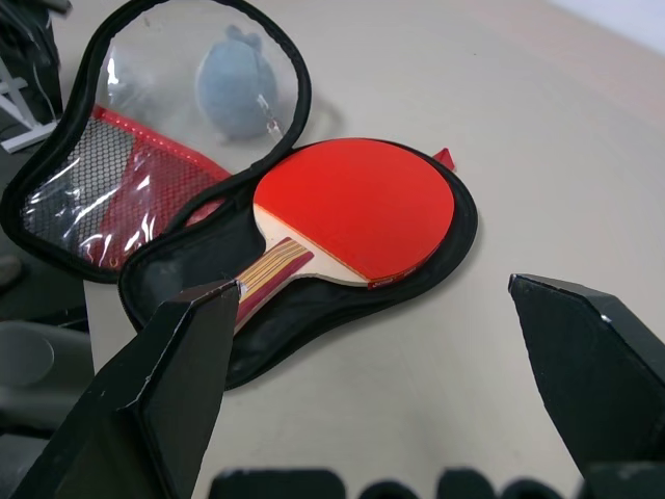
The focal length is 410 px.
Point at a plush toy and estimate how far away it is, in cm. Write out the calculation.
Location: (236, 85)
Endpoints: (196, 82), (275, 82)
Span in pixels = 275 - 196 = 79 px
Real span ≈ 6.8 cm
Depth = focal length · real span / span in pixels = 410 · 6.8 / 79 = 35.3 cm
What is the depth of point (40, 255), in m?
0.27
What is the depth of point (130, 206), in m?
0.30
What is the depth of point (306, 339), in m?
0.24
